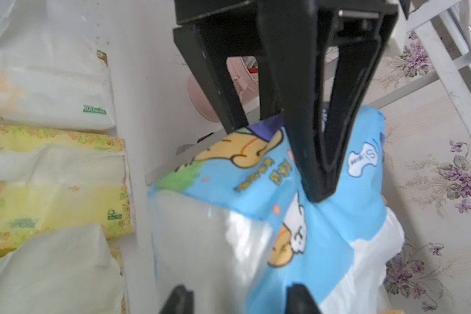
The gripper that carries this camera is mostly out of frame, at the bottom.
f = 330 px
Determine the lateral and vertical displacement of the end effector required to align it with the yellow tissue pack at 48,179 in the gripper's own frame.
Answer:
6.1 inches left, then 3.0 inches down
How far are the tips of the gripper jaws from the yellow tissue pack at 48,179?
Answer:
approximately 9.2 inches
